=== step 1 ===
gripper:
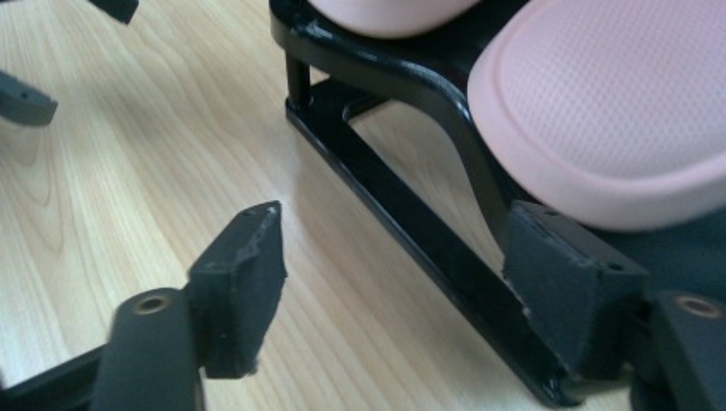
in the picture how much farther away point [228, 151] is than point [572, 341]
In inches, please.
Approx. 7.8 in.

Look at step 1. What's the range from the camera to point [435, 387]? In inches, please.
Approx. 7.6 in.

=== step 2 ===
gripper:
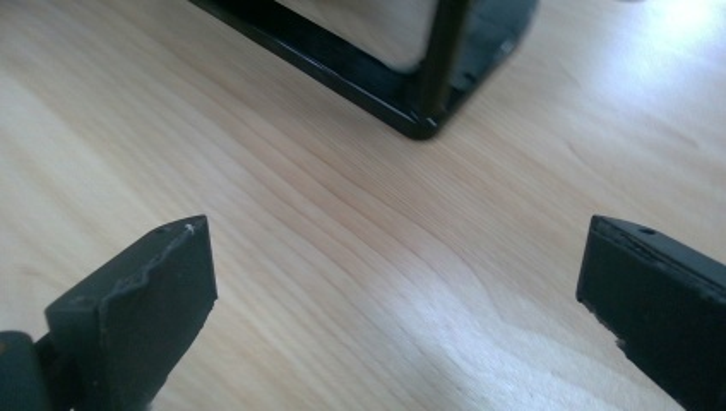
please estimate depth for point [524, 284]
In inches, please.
Approx. 6.7 in.

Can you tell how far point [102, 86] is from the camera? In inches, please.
Approx. 8.7 in.

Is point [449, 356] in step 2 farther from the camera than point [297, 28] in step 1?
No.

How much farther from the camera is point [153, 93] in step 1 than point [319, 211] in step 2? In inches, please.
4.5 in.

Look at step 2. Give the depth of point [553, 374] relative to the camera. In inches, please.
Approx. 6.0 in.

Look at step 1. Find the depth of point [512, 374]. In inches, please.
Approx. 7.9 in.

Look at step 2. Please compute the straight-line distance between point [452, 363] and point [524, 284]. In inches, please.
Approx. 2.0 in.

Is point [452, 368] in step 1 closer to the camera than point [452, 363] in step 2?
No.

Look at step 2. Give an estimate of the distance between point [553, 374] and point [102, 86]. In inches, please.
Approx. 11.1 in.

